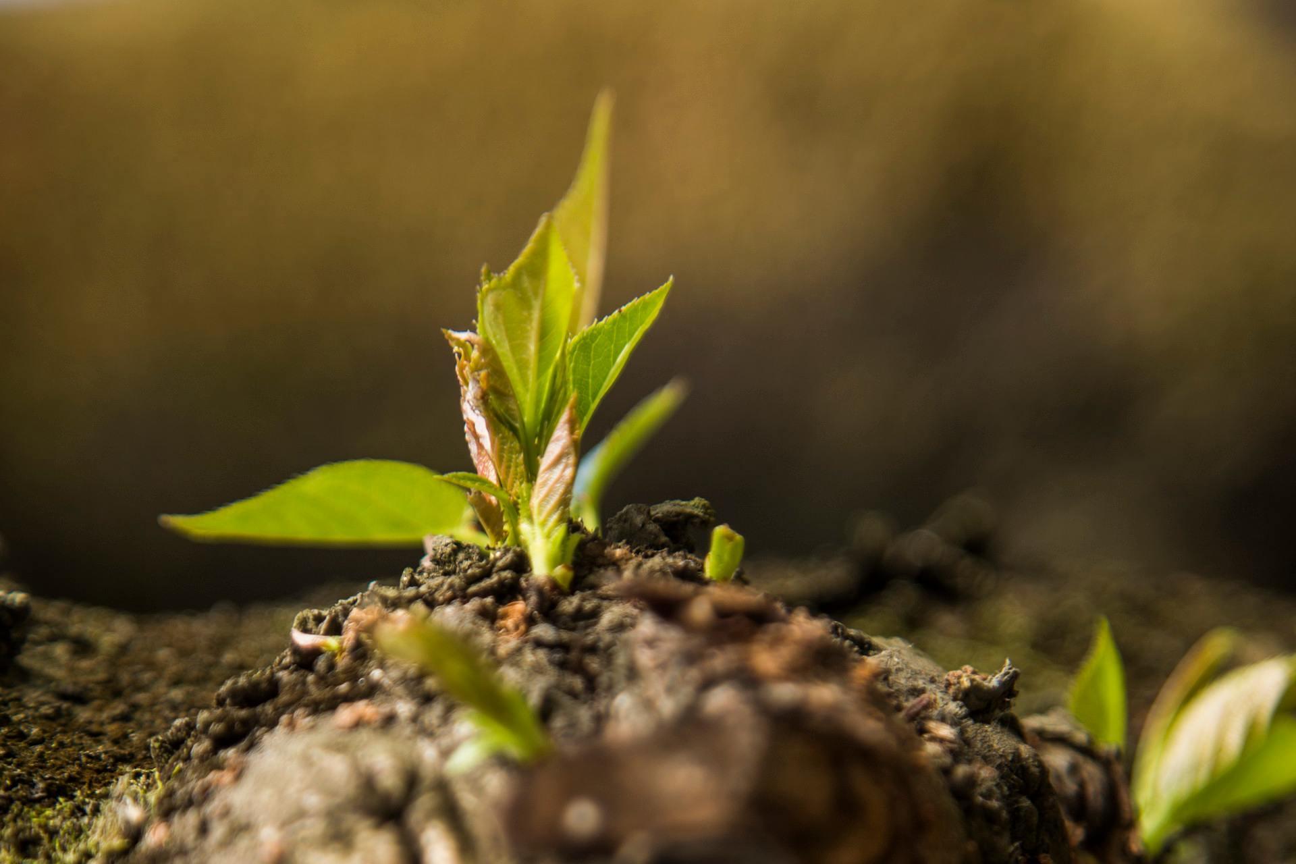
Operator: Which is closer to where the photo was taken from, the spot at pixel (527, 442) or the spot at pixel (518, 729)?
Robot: The spot at pixel (518, 729) is nearer the lens.
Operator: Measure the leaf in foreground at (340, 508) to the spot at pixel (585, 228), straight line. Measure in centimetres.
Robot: Somewhere around 5.2 centimeters.
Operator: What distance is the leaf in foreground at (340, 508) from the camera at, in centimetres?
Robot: Depth: 14.4 centimeters.
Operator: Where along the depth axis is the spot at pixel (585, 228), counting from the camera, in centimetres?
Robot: It's roughly 16.7 centimeters from the lens.
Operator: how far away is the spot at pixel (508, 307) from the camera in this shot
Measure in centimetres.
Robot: Roughly 15.2 centimeters from the viewpoint.
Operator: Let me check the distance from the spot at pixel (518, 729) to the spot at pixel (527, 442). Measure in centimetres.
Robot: I get 5.1 centimeters.
